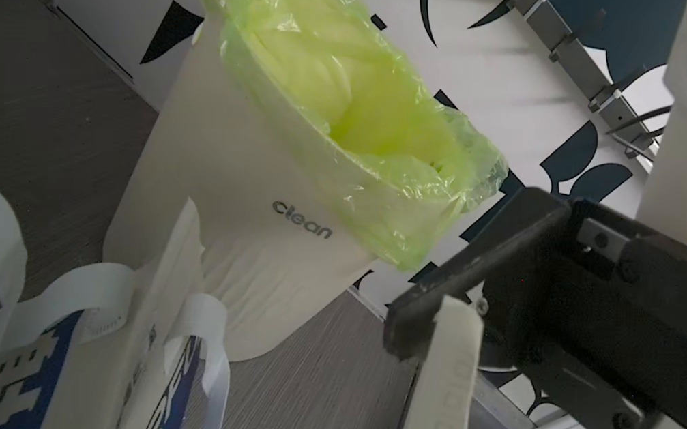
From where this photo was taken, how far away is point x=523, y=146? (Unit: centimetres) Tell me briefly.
The depth is 60.4 centimeters.
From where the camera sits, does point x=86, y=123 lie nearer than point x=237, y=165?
No
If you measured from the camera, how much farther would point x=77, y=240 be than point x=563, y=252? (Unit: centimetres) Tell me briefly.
It's 37.0 centimeters farther away.
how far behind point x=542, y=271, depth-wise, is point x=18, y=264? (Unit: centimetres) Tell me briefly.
That's about 12.4 centimeters.
